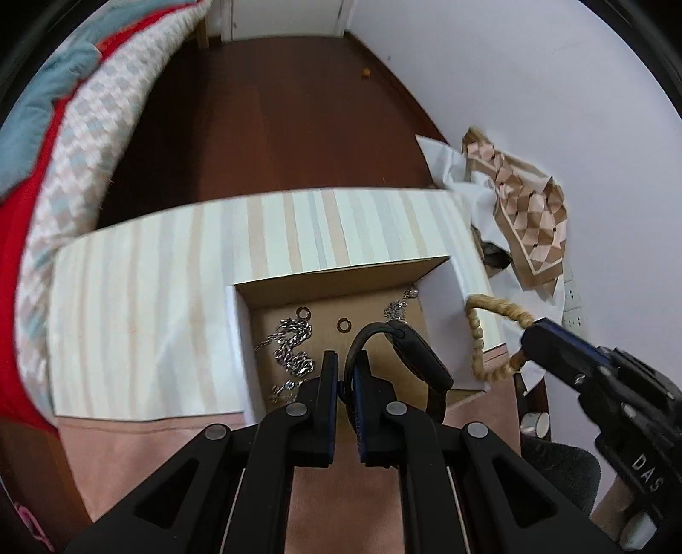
how far the open cardboard box at pixel <341, 276> from the striped cloth at pixel <171, 306>
A) 16.7 cm B) 33.6 cm
A
Estimate the distance between the camera and the open cardboard box at pixel <341, 276>.
A) 19.9 cm B) 40.9 cm
A
Report the depth difference of the spot at pixel <531, 406> with respect to the spot at pixel <229, 313>.
A) 125.5 cm B) 84.9 cm C) 57.4 cm D) 38.9 cm
C
